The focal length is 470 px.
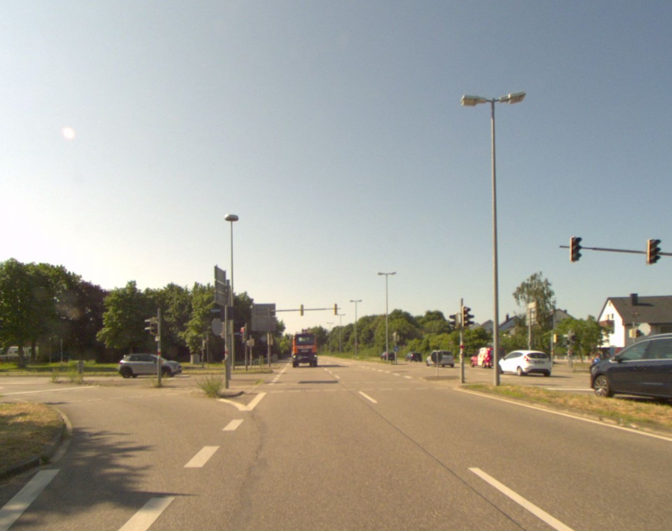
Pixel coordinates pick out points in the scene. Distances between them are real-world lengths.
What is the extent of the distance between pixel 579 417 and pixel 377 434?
181 inches

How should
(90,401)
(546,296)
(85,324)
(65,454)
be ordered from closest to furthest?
(65,454) < (90,401) < (85,324) < (546,296)

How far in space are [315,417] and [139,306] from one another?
46.0 meters

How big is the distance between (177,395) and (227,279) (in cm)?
947

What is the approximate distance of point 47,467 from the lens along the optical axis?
6.03 meters

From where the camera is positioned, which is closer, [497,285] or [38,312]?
[497,285]

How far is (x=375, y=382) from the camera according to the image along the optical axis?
2174cm

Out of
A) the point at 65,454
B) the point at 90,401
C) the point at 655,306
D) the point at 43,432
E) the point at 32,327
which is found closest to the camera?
the point at 65,454

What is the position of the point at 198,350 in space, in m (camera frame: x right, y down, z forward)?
(-19.09, 11.63, 61.51)

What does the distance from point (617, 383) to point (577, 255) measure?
40.8 feet

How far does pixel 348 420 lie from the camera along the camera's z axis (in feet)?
34.6

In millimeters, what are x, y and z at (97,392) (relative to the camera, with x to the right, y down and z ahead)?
(-10693, 5577, 19278)

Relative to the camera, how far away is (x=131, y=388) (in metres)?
21.0

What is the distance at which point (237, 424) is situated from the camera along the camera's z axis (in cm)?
1011

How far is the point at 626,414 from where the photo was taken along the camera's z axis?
9.58m

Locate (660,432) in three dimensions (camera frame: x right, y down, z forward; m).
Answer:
(5.49, 2.86, 7.98)

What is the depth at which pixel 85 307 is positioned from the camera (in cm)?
6532

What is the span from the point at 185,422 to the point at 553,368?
67.9ft

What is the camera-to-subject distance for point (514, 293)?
236 ft

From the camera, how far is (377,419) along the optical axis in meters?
10.4

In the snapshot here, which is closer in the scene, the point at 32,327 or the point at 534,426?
the point at 534,426

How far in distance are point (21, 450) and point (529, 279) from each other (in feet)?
231

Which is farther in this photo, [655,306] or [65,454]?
[655,306]
